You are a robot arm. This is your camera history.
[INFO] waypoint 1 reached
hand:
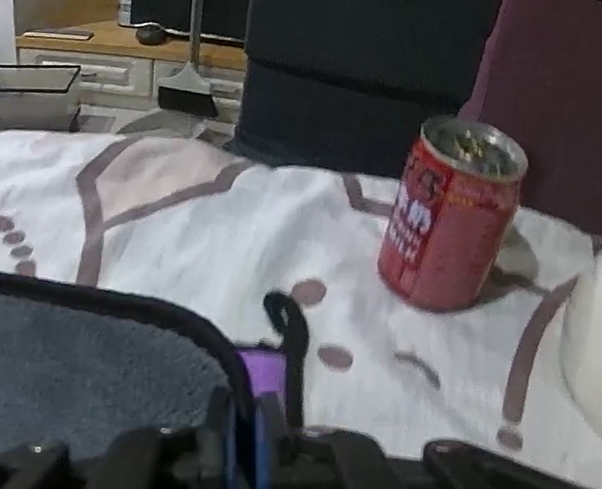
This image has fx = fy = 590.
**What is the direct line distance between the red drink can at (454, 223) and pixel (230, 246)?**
Approx. 12 cm.

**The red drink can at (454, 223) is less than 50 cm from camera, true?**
Yes.

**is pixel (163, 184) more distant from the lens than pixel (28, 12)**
No.

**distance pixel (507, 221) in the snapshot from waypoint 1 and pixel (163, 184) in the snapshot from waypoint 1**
Approx. 21 cm.

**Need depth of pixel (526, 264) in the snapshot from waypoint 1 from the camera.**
Approx. 37 cm.

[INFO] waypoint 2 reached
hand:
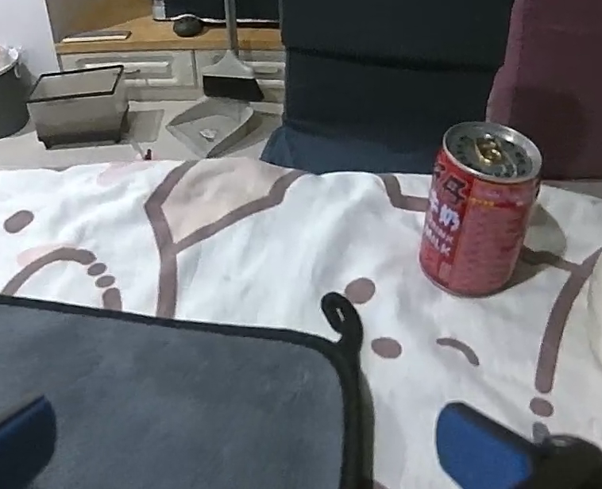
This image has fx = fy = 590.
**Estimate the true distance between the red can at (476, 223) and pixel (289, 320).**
Approx. 12 cm.

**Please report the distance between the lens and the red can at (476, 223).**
Approx. 32 cm.

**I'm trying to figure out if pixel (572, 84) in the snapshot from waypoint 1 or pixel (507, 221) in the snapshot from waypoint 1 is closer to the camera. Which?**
Pixel (507, 221) in the snapshot from waypoint 1.

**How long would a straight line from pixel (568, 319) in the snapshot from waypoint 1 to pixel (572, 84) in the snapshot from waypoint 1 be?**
Approx. 141 cm.

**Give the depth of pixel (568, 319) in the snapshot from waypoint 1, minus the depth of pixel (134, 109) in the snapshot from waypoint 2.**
-169 cm.

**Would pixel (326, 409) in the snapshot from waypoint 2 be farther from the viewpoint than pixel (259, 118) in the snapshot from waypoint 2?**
No.

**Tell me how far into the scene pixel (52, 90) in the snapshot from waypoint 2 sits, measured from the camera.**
Approx. 181 cm.

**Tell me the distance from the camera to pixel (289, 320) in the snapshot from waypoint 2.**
Approx. 34 cm.

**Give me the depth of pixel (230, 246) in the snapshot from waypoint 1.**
Approx. 33 cm.

